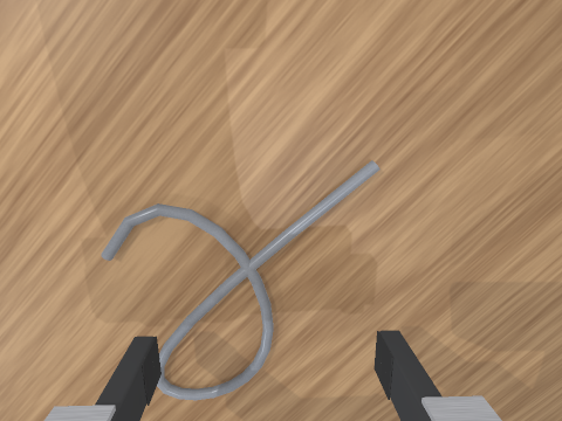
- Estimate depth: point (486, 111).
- 6.2in.
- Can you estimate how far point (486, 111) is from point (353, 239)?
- 3.3in.
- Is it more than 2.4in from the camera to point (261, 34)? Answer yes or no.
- Yes.
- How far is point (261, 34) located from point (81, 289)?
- 5.8in.
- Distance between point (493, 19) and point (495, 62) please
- 0.7in.
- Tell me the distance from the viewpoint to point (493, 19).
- 5.8in.
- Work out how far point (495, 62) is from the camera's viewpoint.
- 6.0in.
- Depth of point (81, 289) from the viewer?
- 6.4in.
